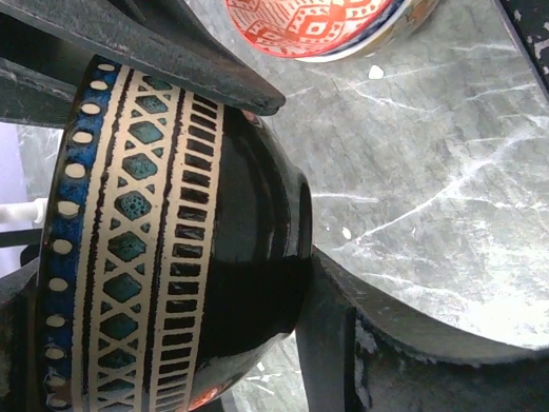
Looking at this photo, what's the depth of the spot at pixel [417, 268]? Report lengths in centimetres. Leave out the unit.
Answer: 28.9
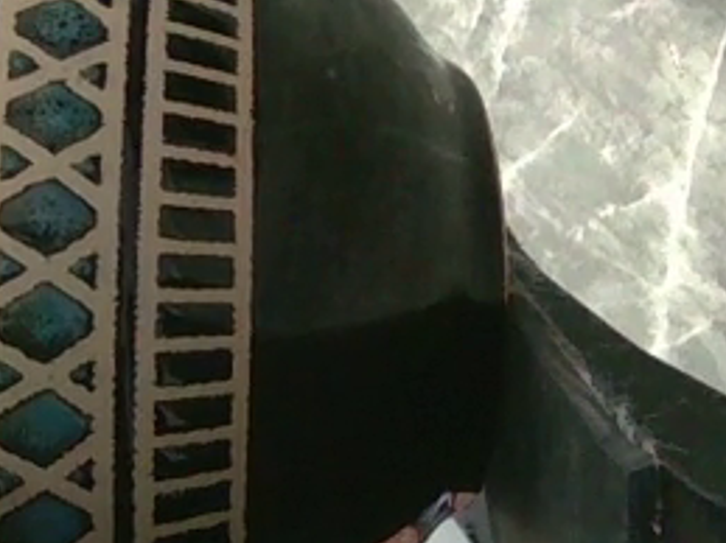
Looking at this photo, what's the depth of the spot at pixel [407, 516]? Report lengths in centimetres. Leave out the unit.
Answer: 12.2
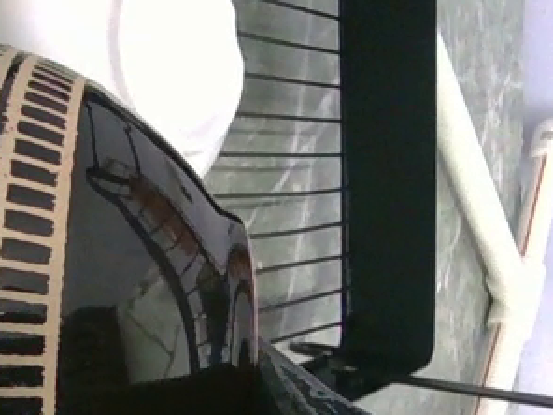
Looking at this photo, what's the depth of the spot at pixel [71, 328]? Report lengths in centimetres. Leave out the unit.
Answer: 9.6
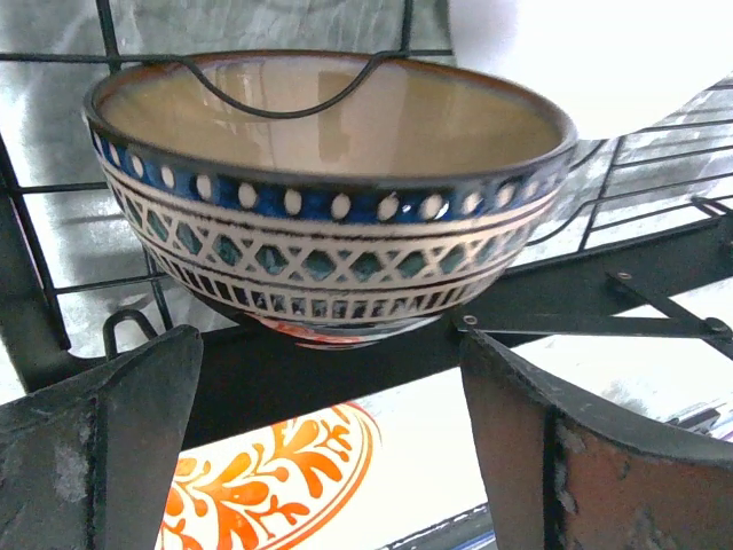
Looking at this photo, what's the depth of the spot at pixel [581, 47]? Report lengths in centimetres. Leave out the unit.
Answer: 14.6
